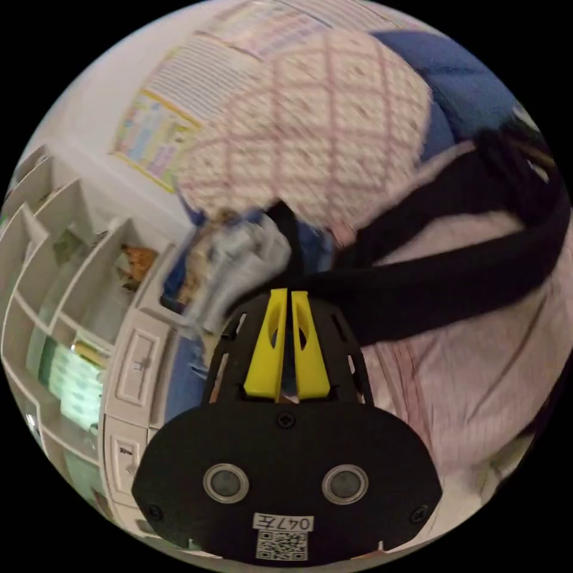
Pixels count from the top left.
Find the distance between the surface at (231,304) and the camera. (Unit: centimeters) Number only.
29.0
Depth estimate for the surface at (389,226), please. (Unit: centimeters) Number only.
36.9
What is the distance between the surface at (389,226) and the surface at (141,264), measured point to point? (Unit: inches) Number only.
49.0
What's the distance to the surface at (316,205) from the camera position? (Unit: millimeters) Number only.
493
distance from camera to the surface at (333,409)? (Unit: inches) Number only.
2.0
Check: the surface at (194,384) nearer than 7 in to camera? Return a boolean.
False
